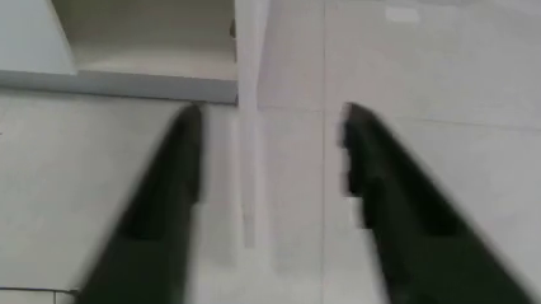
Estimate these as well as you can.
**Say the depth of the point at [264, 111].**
879 millimeters

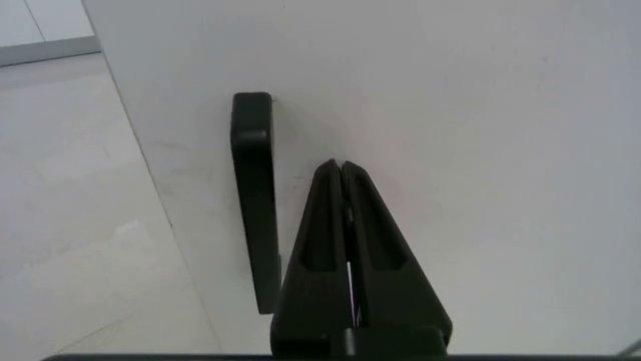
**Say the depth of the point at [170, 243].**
817 millimeters

